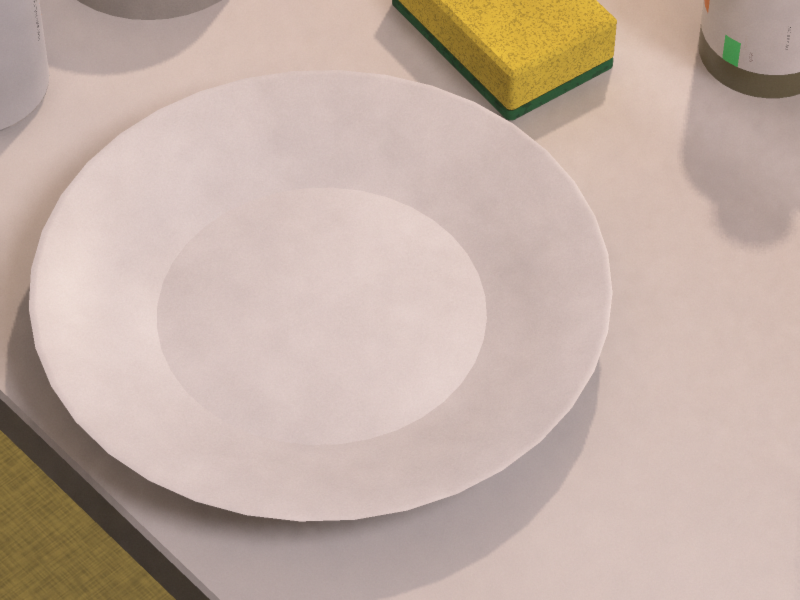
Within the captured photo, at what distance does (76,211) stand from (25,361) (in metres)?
0.07

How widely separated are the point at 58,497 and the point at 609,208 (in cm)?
111.5

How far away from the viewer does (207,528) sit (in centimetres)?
108.4

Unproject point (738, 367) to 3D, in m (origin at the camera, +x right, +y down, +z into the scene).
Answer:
(0.138, 0.027, 1.135)

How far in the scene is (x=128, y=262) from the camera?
1156 millimetres

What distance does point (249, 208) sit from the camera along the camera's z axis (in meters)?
1.18

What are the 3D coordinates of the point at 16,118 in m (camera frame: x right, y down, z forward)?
(-0.166, -0.079, 1.210)

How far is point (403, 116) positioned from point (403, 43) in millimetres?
64

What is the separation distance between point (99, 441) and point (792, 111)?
35.1 centimetres

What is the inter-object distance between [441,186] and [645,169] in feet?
0.30

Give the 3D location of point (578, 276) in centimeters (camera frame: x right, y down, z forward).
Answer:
(7.3, -1.0, 113.9)

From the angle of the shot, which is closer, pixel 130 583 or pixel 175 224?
pixel 175 224

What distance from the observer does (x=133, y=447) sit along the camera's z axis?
1.08 metres

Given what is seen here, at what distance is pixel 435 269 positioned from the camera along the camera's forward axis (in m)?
1.16

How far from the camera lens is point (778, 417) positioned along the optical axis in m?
1.12

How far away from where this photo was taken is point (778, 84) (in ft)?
4.01

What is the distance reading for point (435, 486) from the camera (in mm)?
1070

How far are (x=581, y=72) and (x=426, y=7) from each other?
0.07m

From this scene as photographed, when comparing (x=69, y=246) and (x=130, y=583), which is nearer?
(x=69, y=246)

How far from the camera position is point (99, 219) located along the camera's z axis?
116.1 centimetres
